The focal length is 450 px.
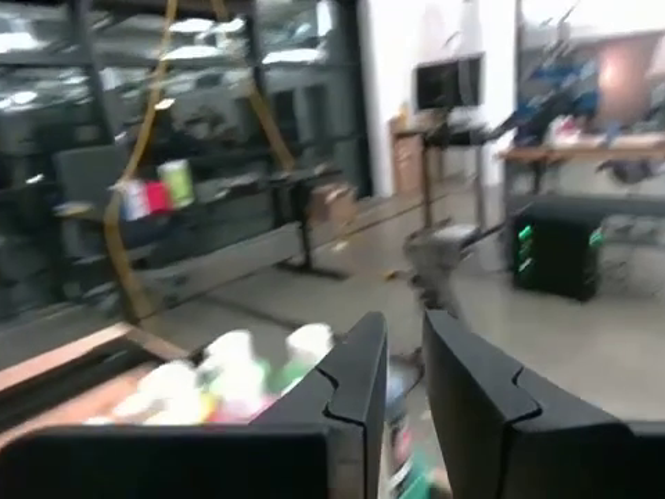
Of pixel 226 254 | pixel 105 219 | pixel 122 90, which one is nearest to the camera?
pixel 105 219

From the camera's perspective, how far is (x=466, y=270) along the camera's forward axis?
10.190ft

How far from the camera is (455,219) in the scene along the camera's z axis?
378.2 cm

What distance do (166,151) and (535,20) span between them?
11.369 ft

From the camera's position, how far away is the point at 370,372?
72mm

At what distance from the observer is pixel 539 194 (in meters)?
2.713

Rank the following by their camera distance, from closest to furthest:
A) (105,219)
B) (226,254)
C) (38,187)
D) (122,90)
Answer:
(105,219), (38,187), (122,90), (226,254)

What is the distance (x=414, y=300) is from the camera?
2.764 m

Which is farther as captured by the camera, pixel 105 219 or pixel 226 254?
pixel 226 254

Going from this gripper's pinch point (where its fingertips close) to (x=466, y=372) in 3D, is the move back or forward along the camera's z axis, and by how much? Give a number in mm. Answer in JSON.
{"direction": "back", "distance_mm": 36}

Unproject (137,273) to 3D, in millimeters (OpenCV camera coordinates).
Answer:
(-1462, 183, 3517)

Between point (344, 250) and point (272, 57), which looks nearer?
point (344, 250)

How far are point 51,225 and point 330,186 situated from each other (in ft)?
8.204

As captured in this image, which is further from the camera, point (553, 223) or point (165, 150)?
point (165, 150)

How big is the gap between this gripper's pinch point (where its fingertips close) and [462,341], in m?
0.025

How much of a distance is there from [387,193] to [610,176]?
2.598 m

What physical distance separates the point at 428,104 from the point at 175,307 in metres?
2.292

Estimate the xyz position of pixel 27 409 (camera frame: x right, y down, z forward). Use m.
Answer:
(-0.376, 0.198, 0.582)

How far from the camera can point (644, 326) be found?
2118mm

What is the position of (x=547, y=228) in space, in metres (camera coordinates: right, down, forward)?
(1.238, -0.123, 2.481)

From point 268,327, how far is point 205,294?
2.802 ft

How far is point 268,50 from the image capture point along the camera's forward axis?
4.326m

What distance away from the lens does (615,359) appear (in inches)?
74.65

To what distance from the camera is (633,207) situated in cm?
228.0

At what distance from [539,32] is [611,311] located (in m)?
2.865

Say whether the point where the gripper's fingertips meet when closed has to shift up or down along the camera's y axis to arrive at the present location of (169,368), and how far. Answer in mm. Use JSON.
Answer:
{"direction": "down", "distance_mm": 62}

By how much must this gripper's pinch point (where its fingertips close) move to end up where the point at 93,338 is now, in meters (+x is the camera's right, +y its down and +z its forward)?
(-0.405, 0.126, 0.650)
